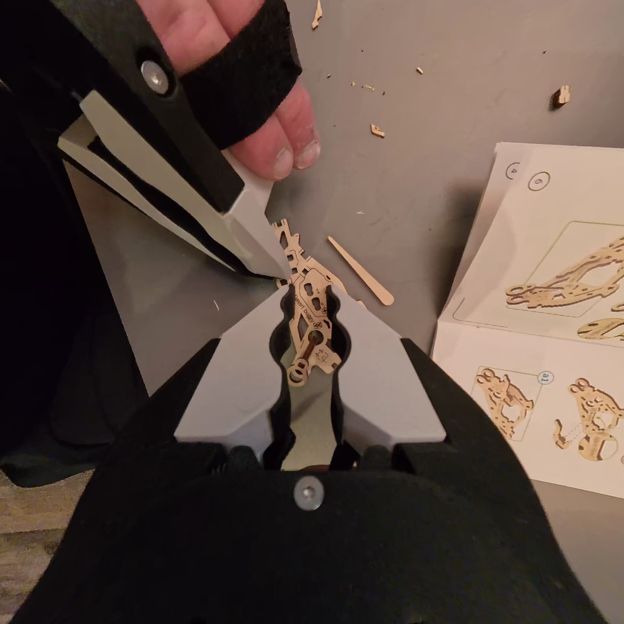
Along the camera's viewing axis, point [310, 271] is 16 cm out.
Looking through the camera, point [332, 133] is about 14 cm away.
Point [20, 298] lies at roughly 17 cm from the camera.
